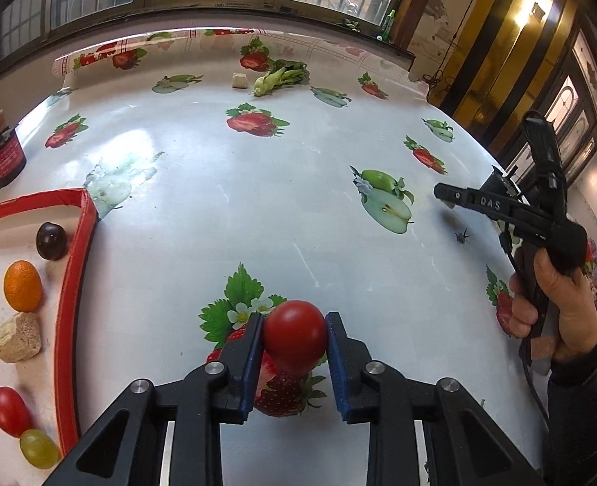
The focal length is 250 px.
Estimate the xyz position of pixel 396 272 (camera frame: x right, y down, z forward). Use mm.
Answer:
(79, 24, 193)

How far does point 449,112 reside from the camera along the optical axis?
1.10m

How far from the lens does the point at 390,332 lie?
0.16 m

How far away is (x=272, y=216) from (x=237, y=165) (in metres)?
0.07

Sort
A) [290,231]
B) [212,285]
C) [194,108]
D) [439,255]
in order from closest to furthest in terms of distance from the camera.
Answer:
[212,285] → [290,231] → [439,255] → [194,108]

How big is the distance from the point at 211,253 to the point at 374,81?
22.77 inches

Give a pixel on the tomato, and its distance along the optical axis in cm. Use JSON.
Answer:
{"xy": [295, 334], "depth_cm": 10.1}

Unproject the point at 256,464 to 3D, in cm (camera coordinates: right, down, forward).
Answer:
(-2.2, 11.6, 9.4)

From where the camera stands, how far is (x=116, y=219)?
0.517ft

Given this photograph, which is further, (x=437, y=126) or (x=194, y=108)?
(x=437, y=126)

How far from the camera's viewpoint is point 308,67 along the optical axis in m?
0.44

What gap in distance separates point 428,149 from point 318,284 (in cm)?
34.9

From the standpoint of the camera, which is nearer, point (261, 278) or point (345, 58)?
point (261, 278)

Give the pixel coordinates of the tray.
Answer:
(71, 305)

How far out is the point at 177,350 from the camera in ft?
0.40

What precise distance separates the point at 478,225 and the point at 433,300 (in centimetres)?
17.7

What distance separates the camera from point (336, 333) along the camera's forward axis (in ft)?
0.33

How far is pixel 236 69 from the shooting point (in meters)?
0.39

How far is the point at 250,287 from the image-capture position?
15.6 cm
